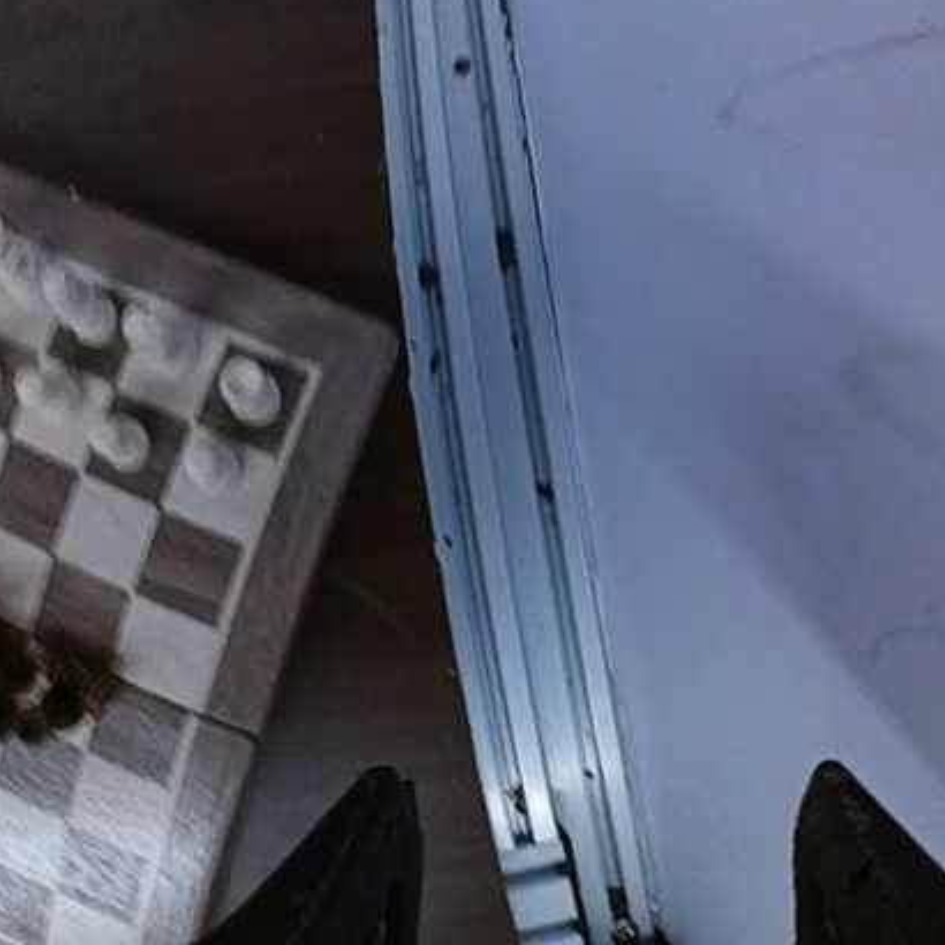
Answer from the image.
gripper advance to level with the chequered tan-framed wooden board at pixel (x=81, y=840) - 0.051 m
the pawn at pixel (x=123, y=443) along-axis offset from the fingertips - 0.129 m
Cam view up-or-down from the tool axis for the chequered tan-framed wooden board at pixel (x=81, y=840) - Down
